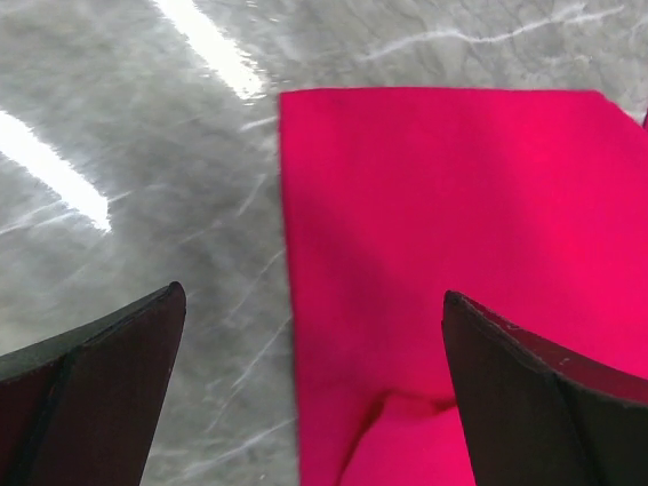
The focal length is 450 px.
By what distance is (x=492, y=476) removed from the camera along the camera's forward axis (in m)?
0.10

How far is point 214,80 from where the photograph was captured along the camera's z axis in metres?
0.17

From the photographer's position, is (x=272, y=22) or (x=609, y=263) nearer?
(x=272, y=22)

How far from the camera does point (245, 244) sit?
0.616ft

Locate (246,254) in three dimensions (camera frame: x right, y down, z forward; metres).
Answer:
(-0.033, 0.005, 0.189)

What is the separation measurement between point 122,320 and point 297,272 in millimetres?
94

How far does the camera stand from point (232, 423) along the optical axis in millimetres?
209

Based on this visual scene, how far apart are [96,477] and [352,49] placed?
0.16 meters

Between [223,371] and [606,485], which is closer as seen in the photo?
[606,485]

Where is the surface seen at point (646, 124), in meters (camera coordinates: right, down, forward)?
(0.166, -0.061, 0.226)

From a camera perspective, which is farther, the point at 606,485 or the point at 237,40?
the point at 237,40

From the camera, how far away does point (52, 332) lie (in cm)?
17.6

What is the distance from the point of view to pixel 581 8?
0.20m

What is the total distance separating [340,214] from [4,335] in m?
0.14

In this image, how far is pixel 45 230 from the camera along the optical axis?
16.6 cm

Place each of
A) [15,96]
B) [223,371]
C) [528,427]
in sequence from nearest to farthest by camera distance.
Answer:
[528,427] < [15,96] < [223,371]

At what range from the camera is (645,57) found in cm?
21.5

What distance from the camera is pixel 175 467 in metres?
0.21

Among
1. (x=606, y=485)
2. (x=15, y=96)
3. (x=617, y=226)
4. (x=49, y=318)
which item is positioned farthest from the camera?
(x=617, y=226)

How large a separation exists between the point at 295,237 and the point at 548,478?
13.4cm

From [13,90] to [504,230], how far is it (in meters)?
0.21

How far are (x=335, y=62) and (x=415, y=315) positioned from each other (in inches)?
4.77

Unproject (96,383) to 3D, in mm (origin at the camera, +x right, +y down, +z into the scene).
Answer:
(-49, 30, 95)
